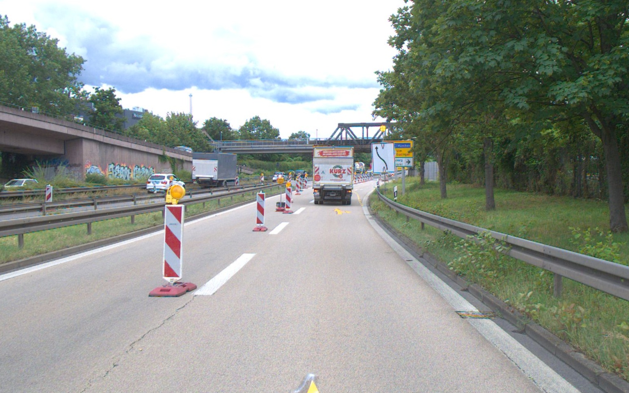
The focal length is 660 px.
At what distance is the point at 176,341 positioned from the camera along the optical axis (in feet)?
22.3

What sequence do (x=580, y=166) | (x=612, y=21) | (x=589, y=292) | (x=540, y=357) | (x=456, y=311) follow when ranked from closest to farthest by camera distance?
(x=540, y=357)
(x=589, y=292)
(x=456, y=311)
(x=612, y=21)
(x=580, y=166)

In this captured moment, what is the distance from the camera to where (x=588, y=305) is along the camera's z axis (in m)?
7.44

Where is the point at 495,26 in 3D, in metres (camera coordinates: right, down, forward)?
(3.38, -3.02, 12.15)

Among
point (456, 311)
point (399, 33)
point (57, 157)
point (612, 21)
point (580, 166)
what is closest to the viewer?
point (456, 311)

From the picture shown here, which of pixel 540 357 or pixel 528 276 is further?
pixel 528 276

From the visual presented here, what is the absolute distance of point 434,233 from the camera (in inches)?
708

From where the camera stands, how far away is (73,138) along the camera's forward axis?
70.9 m

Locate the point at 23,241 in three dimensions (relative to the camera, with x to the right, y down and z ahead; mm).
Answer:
(-6659, 977, 15529)

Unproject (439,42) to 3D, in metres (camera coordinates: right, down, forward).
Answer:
(2.55, -3.01, 13.37)

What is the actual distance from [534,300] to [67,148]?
232 ft

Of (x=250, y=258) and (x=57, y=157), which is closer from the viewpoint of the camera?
(x=250, y=258)

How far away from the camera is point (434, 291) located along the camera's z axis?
10.1 meters

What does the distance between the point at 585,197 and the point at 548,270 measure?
870 inches

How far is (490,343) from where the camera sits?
664cm

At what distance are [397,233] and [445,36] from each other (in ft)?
30.6

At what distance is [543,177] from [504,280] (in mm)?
25933

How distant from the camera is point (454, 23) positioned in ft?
39.1

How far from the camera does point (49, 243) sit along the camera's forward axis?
51.2 feet

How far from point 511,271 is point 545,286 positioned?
2177 millimetres

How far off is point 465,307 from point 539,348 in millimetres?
2353

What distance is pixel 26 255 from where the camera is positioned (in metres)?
13.3

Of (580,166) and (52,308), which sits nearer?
(52,308)
